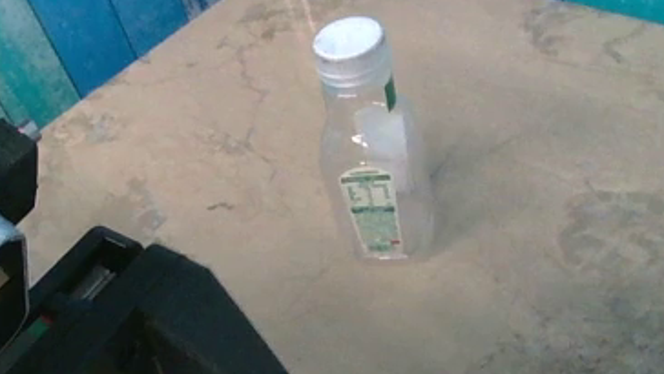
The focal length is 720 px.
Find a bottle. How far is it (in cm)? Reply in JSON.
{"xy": [374, 174], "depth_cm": 41.8}
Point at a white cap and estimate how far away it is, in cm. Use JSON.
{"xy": [351, 48], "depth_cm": 37.4}
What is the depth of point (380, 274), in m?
0.474
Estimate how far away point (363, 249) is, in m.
0.471
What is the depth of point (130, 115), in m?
0.694
